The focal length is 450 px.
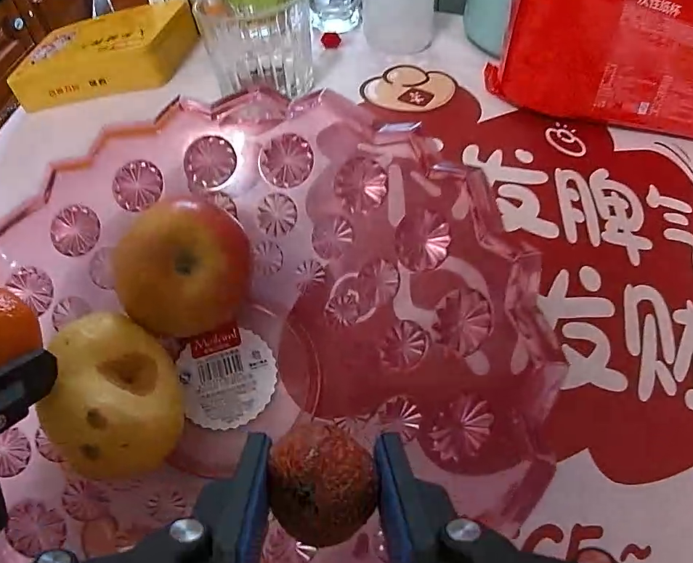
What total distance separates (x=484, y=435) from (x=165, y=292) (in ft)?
0.45

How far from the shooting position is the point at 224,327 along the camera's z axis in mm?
219

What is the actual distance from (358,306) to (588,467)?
14.2 centimetres

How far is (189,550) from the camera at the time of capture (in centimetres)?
6.6

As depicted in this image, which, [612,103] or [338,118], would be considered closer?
[338,118]

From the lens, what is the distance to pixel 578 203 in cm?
26.6

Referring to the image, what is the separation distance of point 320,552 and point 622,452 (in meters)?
0.16

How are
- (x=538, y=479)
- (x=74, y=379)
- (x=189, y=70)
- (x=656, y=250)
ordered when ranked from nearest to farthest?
(x=538, y=479) < (x=74, y=379) < (x=656, y=250) < (x=189, y=70)

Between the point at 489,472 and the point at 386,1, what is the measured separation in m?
0.35

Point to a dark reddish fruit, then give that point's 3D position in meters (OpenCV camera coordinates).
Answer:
(321,484), at (-0.005, 0.046, 0.094)

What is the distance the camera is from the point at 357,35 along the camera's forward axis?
372 mm

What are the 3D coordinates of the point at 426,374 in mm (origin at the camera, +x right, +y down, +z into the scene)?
(33, 38, 179)

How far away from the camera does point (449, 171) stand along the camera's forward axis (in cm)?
18.6

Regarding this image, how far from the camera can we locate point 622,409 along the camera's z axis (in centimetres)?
19.6

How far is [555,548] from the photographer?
16.4 centimetres

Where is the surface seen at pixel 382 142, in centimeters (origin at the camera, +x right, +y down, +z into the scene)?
(1.7, -6.6, 20.5)

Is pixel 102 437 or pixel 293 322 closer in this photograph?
pixel 102 437

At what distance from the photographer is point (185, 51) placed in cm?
36.6
